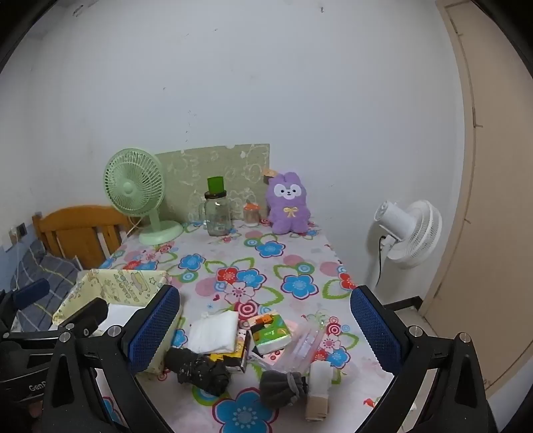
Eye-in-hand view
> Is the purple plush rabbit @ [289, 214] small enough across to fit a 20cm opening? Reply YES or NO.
YES
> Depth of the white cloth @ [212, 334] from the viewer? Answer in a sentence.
It's 26.6cm away.
